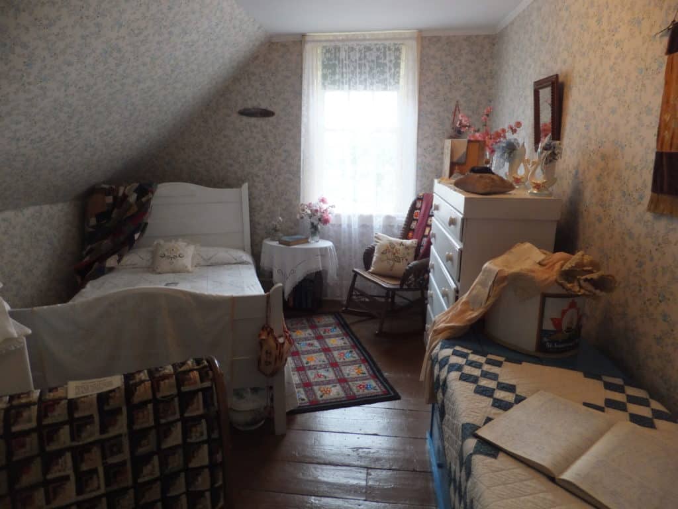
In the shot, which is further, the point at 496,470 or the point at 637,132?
the point at 637,132

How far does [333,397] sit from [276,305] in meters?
0.91

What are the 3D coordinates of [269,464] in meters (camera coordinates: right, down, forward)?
(-0.32, 0.98, 2.16)

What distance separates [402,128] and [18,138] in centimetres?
282

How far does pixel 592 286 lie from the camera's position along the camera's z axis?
1.54 meters

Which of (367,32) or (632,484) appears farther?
(367,32)

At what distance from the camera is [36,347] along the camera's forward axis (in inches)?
72.8

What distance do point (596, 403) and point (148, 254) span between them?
3.40 meters

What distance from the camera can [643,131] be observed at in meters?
1.56

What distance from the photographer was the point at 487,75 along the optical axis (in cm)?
394

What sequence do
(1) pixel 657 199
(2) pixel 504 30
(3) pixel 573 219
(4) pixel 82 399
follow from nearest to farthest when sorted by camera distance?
(4) pixel 82 399 < (1) pixel 657 199 < (3) pixel 573 219 < (2) pixel 504 30

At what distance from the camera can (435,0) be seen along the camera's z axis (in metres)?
3.04

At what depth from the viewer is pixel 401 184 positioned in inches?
164

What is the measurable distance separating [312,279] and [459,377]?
272 centimetres

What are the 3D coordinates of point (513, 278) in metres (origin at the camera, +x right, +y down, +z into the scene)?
(0.62, 0.09, 1.65)

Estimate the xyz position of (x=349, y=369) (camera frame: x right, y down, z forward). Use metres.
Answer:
(0.07, 0.77, 3.11)

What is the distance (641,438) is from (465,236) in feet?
3.62

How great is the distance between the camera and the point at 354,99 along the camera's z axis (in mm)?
4086

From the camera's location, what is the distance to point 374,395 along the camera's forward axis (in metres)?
2.78

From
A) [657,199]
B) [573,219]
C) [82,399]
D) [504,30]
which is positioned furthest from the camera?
[504,30]

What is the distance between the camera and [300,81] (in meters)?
4.14

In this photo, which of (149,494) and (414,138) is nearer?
(149,494)

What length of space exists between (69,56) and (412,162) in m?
2.74
